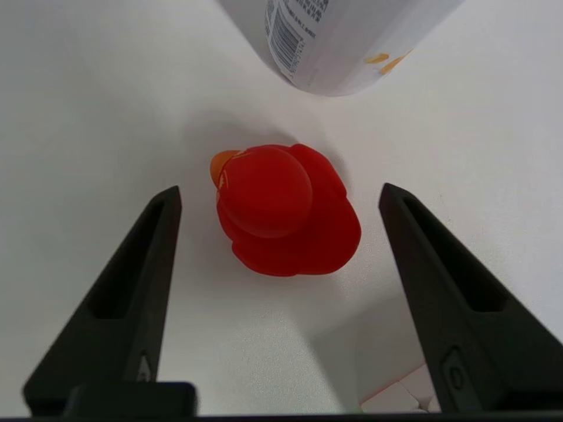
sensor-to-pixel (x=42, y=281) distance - 13.9 cm
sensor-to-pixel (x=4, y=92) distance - 13.9 cm
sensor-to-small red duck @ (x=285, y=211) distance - 11.2 cm
